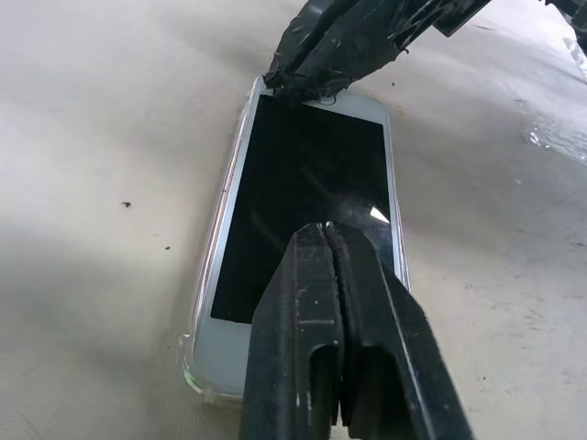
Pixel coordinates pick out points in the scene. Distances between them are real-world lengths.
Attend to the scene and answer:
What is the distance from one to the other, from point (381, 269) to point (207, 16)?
0.558 ft

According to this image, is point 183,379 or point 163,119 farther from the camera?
point 163,119

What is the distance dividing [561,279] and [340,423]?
0.105m

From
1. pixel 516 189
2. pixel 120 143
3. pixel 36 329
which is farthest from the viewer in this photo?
pixel 516 189

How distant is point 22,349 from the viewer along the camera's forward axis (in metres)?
0.080

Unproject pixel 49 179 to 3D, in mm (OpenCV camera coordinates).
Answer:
(-73, -13, 107)

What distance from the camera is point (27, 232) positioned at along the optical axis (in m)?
0.096

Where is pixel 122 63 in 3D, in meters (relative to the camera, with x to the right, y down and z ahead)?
(-0.070, -0.064, 0.146)

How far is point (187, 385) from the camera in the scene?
3.30 inches

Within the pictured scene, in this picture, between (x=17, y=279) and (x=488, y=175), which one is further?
(x=488, y=175)

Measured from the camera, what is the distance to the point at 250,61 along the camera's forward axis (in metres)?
0.166

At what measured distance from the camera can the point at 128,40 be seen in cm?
15.5

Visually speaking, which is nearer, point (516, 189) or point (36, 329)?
point (36, 329)

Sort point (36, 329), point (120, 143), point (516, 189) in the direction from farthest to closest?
point (516, 189), point (120, 143), point (36, 329)

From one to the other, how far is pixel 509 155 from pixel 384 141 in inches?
2.80

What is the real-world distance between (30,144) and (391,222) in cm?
11.9

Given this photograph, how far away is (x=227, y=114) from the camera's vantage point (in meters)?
0.142

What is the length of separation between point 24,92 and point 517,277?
7.31 inches

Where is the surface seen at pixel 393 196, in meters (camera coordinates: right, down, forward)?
(0.036, -0.009, 0.131)

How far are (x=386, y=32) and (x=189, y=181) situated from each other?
0.079m

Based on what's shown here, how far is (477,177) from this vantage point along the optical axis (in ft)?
0.509

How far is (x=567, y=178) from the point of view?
17.0 centimetres

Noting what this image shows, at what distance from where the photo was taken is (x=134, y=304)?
0.300 ft
